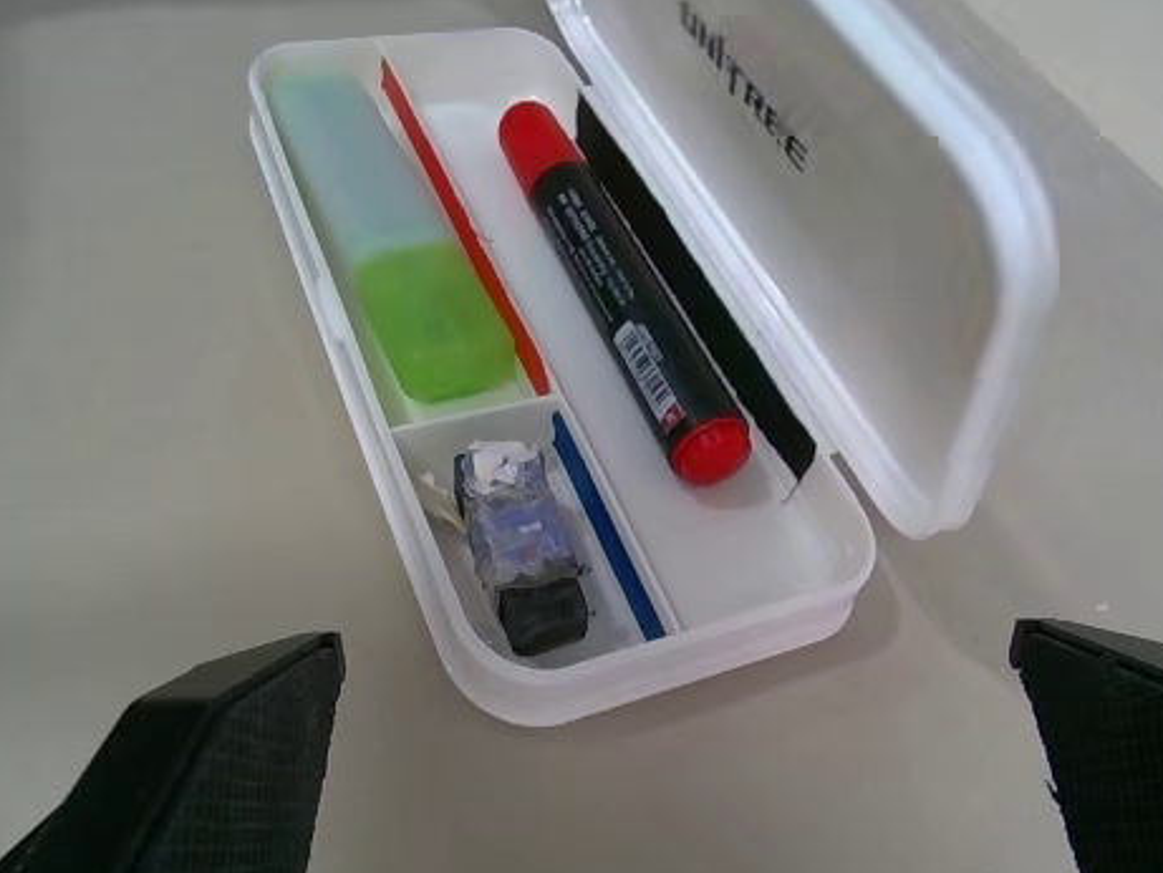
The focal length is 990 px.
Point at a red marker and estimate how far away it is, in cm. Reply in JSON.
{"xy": [624, 291], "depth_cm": 22.5}
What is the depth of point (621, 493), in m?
0.213
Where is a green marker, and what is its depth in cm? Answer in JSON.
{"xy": [394, 258], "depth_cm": 22.1}
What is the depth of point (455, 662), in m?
0.176
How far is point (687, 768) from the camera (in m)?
0.177
